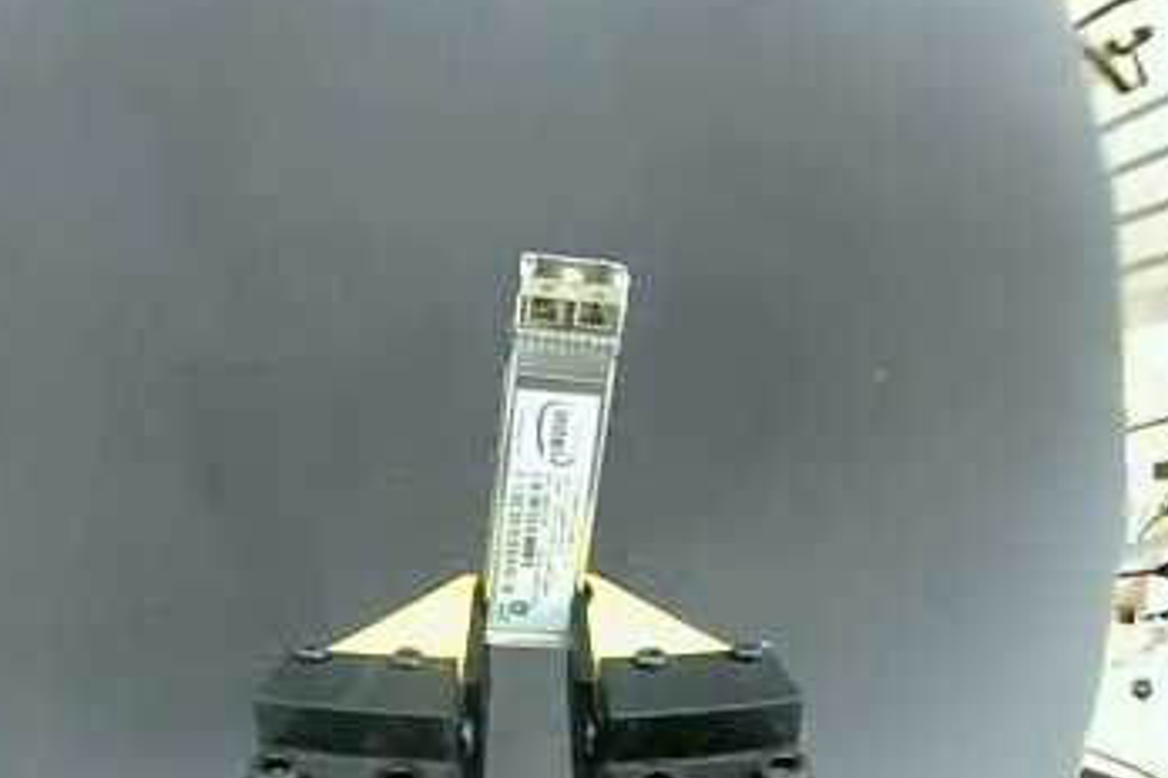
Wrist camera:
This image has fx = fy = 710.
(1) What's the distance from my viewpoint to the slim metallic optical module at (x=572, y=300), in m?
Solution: 0.091
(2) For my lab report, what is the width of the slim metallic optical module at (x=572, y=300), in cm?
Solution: 1.3
